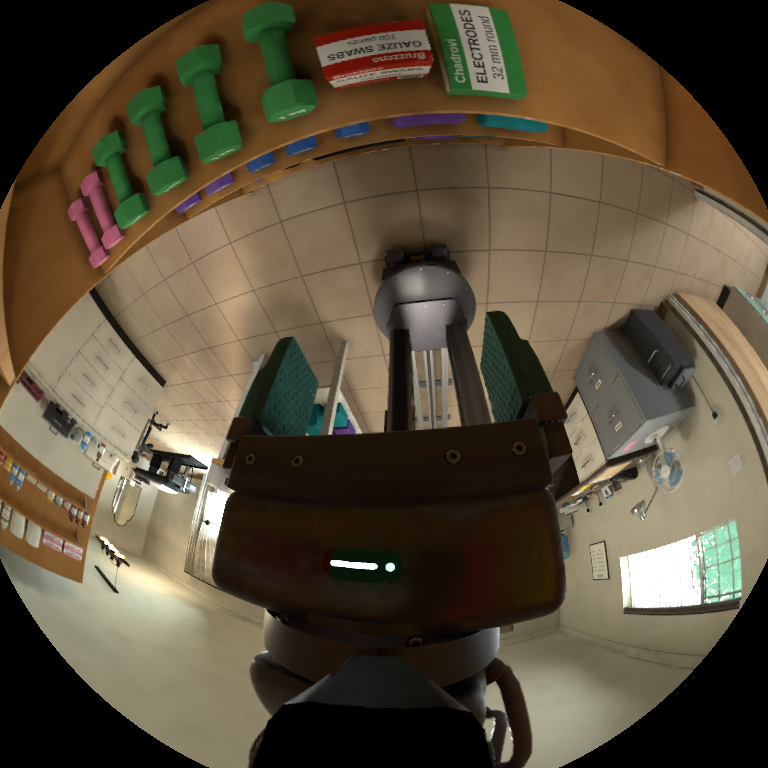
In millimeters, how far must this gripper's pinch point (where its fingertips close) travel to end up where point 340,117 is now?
288

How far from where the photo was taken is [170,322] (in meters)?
1.327

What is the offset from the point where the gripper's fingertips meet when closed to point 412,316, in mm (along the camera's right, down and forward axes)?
(114, -262, 893)

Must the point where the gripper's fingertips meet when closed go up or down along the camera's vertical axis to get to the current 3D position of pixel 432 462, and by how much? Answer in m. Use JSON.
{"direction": "down", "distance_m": 0.037}

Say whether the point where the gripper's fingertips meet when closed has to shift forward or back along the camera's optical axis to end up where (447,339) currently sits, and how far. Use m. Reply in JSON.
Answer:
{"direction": "forward", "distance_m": 0.919}

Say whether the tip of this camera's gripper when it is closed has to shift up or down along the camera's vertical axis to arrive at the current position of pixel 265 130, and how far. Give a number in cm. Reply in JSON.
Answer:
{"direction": "up", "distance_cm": 28.4}

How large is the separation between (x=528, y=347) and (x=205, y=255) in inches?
59.86

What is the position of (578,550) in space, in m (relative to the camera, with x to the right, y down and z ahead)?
(2.379, 2.037, 1.981)

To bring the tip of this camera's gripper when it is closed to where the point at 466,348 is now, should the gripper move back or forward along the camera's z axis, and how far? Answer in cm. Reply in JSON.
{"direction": "forward", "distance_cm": 80.7}

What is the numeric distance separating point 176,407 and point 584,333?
12.579 ft

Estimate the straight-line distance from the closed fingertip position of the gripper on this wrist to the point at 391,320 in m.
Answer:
0.947

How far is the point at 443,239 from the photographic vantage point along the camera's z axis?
983 mm

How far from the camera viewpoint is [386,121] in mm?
351

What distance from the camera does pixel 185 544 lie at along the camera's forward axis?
11.100 feet

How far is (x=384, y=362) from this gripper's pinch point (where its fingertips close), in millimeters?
1470

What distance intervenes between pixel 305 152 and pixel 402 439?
0.686m

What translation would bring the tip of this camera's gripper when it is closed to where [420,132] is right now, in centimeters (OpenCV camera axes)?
(7.9, -55.0, 23.9)

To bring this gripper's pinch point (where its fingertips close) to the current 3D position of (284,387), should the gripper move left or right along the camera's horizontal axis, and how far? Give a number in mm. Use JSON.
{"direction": "left", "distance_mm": 50}

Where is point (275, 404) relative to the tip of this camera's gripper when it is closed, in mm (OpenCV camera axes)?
(-51, 26, -28)

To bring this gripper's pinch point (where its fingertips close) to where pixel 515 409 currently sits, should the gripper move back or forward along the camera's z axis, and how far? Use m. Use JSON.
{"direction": "back", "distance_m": 0.048}
